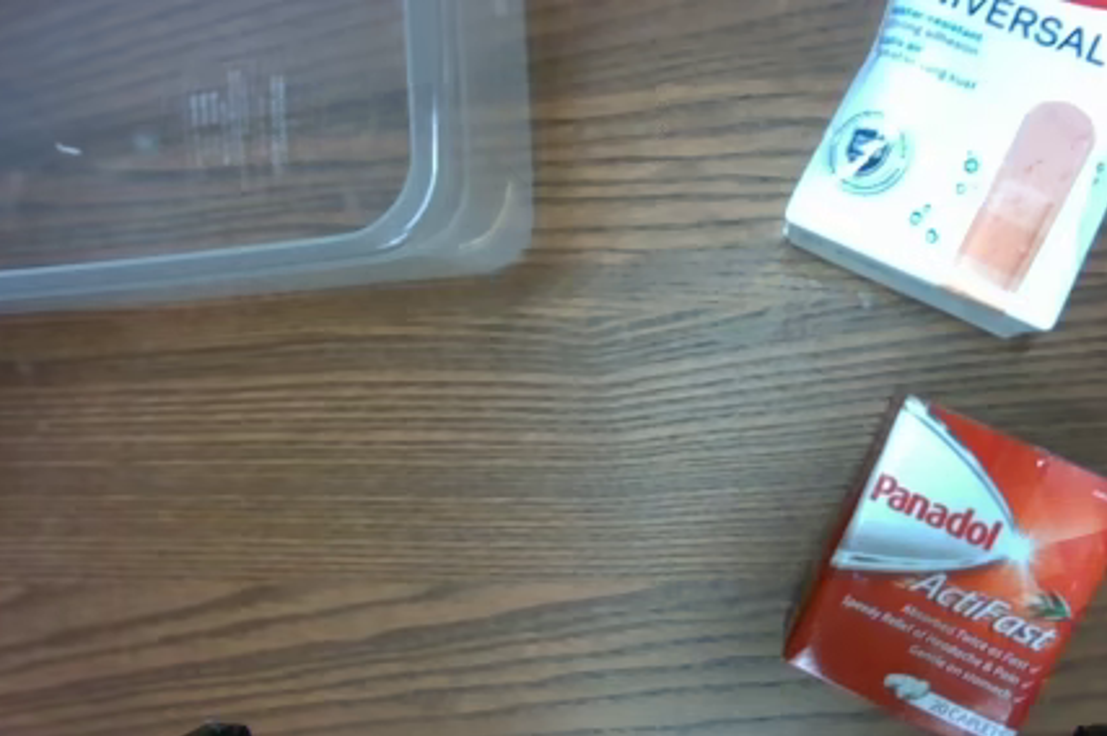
The way the container at (180, 146) must go, vertically in the frame, to land at the box at (976, 545) is down.
To sit at the horizontal centre of the frame, the container at (180, 146) should move right.
The horizontal direction the container at (180, 146) must move in the image to reach the box at (976, 545) is right.
